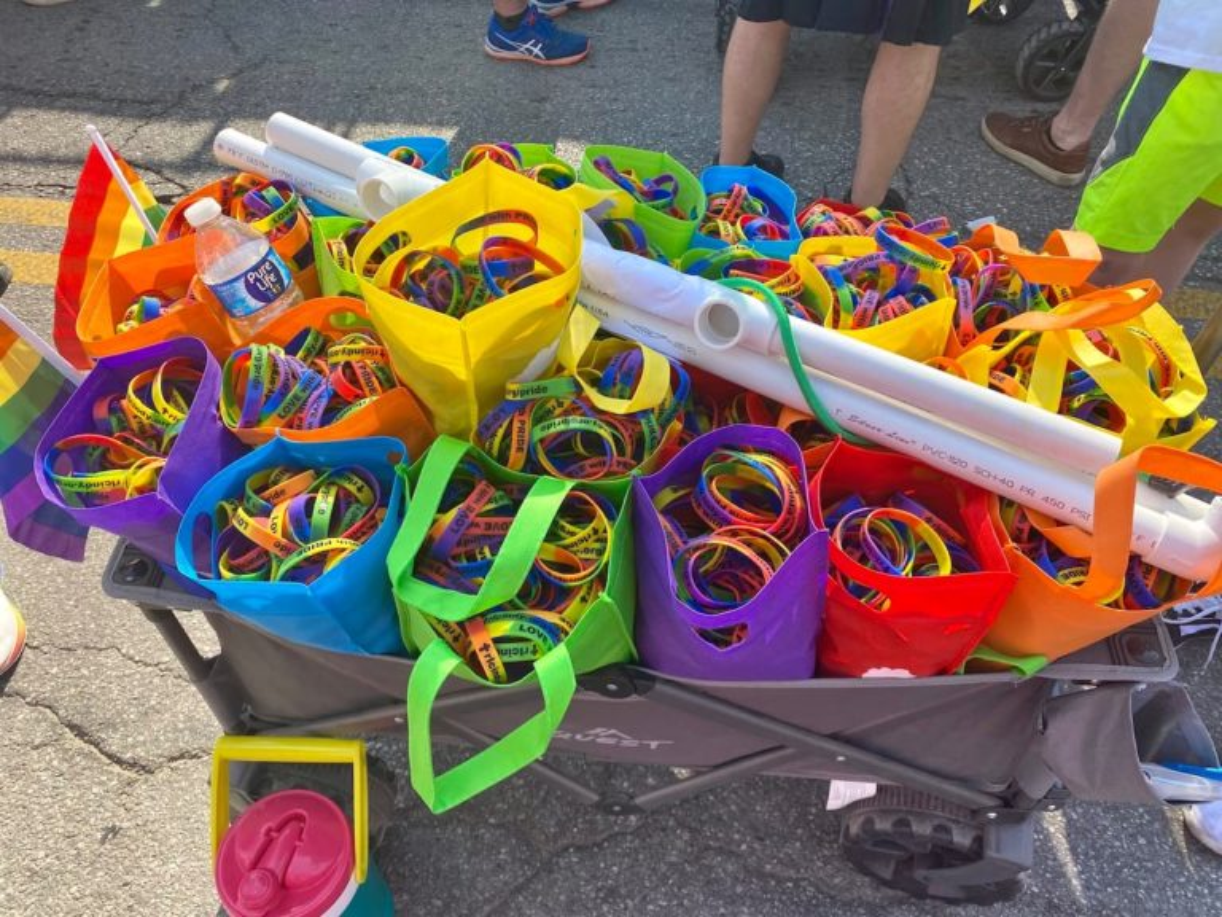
how far between the purple bag with bracelets at (729,559) and the yellow tote bag at (490,327)
a. 0.160 metres
b. 0.283 metres
Answer: b
Find the distance between the purple bag with bracelets at (729,559) and the camera.
a. 0.954 metres
b. 1.351 metres
c. 1.913 metres
Answer: a
How far off is the green tote bag at (492,593) from whoever took this picture?
a. 0.329 metres
b. 0.533 metres
c. 0.865 metres
d. 0.202 metres
Answer: c
quick check: pixel (323,182) or the red bag with bracelets at (904,565) closer to cam?
a. the red bag with bracelets at (904,565)
b. pixel (323,182)
Answer: a
